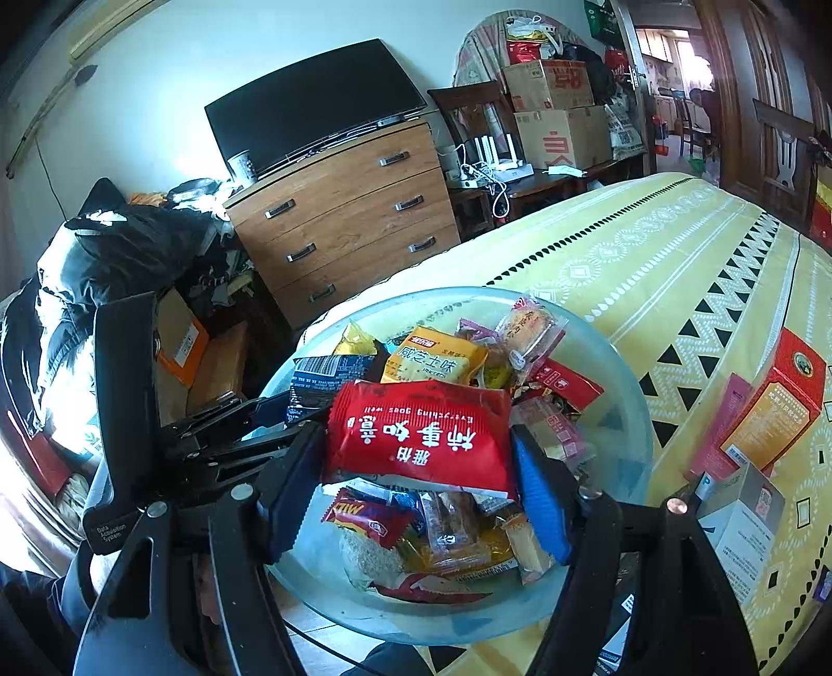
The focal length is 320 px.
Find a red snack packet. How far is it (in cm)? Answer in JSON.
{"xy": [416, 432], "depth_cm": 10.3}
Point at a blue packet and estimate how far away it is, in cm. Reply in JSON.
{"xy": [325, 380], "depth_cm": 18.8}
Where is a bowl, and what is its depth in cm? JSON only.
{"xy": [619, 364], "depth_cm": 22.7}
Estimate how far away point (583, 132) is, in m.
1.109
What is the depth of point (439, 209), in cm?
114.8
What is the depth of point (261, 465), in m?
0.114
